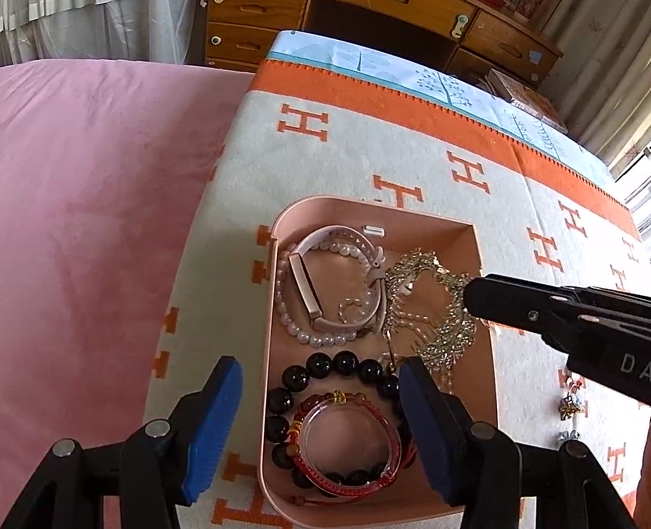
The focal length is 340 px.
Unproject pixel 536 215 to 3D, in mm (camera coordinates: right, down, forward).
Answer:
(234, -57, 321)

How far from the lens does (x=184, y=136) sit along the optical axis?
0.422 metres

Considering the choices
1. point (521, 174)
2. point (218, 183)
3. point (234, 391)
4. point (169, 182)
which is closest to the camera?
point (234, 391)

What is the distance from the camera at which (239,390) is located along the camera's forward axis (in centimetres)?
11.0

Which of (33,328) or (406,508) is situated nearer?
(406,508)

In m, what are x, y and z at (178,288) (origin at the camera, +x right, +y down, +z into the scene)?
(-0.092, 0.014, 0.197)

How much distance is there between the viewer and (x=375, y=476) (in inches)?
6.21

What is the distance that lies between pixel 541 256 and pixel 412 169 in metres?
0.158

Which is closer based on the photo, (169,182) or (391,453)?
(391,453)

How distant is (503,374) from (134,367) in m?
0.325

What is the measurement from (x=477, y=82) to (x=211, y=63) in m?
0.940

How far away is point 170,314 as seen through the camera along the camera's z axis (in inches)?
7.42

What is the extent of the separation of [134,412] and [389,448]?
0.236 m

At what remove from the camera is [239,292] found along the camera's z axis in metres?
0.206

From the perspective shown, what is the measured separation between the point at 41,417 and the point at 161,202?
0.284 metres

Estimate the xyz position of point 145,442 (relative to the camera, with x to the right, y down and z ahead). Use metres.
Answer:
(-0.043, 0.042, 0.064)

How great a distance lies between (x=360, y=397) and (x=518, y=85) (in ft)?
3.420

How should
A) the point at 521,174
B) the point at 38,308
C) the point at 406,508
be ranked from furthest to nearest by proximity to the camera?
the point at 521,174 → the point at 38,308 → the point at 406,508

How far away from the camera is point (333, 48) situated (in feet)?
1.300

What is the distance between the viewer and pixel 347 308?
212 millimetres

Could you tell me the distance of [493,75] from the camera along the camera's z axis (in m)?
0.784

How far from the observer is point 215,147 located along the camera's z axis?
0.425m

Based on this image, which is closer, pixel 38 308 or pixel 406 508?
pixel 406 508
